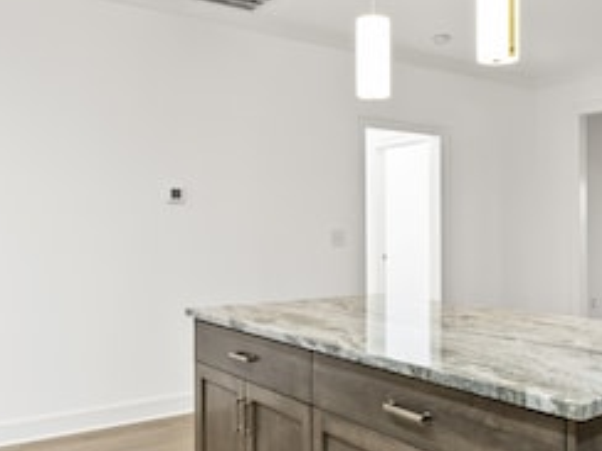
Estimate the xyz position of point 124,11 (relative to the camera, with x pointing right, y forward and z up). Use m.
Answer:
(-1.04, 4.41, 1.31)

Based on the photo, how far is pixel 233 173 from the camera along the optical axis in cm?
479

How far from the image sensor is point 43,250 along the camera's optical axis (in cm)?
417

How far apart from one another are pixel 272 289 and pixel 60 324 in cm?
139

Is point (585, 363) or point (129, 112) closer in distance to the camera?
point (585, 363)

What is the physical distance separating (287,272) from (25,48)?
2.14m

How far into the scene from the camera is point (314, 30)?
4.95m

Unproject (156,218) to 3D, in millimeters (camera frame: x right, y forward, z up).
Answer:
(-870, 4506, 47)

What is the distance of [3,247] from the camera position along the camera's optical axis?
13.4 feet

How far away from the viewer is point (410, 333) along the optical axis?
6.42ft

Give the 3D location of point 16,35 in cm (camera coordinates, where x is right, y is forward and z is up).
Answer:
(-155, 411, 106)

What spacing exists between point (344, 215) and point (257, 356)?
304 cm

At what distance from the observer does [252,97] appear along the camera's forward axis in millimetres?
4870

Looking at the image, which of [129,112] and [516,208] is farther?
[516,208]

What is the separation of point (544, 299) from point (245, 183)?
326 centimetres

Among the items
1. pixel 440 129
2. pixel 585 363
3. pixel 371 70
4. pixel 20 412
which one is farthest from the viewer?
pixel 440 129

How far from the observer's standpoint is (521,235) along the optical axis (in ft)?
21.0

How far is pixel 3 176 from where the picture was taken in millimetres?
4071

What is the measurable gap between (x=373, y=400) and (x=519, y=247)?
506cm

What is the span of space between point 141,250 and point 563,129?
4036 millimetres

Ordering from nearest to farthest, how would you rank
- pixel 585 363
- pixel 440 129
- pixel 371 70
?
1. pixel 585 363
2. pixel 371 70
3. pixel 440 129

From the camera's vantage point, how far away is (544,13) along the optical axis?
14.9 ft

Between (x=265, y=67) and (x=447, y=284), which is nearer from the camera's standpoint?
(x=265, y=67)
